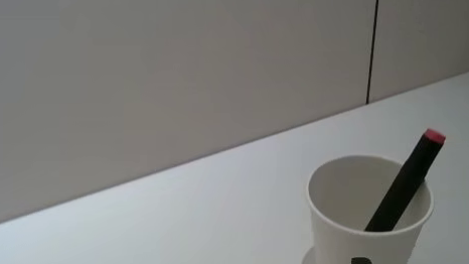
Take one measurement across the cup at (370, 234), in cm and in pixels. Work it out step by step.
Physical span ≈ 7.6 cm
Endpoints: (313, 241), (421, 229)
Apparent span = √((421 − 313)² + (241 − 229)²) = 109 px
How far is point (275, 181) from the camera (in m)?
0.467
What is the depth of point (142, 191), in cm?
45.6
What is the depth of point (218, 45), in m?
0.475
